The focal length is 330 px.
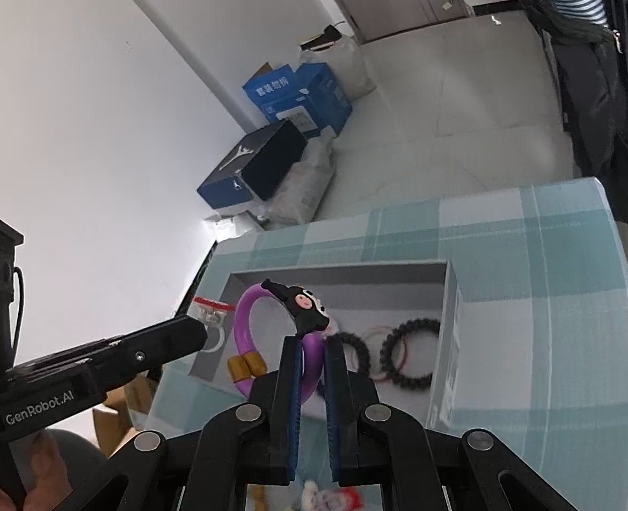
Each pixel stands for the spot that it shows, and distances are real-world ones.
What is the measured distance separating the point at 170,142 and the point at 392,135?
0.81 meters

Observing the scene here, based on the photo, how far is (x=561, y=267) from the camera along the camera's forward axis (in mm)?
186

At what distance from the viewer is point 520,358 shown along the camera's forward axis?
0.567 ft

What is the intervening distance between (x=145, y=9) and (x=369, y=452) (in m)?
1.45

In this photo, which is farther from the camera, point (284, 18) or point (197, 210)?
point (284, 18)

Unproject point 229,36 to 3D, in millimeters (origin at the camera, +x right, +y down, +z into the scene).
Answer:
(-382, -991, 1229)

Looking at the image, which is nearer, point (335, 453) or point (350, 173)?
point (335, 453)

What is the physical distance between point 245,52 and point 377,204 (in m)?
1.00

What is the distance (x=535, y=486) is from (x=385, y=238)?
0.26m

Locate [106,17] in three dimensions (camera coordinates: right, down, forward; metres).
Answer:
(-0.722, -0.832, 0.754)

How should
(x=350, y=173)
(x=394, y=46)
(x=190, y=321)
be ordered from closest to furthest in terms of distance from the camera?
(x=190, y=321) < (x=350, y=173) < (x=394, y=46)

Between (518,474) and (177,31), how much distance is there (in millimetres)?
1479

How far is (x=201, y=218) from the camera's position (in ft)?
3.77

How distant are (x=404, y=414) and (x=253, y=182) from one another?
3.209 feet

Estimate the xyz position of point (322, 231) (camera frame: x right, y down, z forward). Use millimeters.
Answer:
(9, -25, 342)

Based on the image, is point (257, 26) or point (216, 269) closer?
point (216, 269)

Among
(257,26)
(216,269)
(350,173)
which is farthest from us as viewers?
(257,26)

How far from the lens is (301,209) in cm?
102.1

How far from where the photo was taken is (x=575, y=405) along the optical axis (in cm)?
13.4

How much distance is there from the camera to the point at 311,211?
104.1cm

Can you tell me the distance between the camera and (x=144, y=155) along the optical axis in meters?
0.96

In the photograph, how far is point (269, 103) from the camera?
130.1 centimetres

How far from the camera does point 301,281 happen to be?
0.25 m
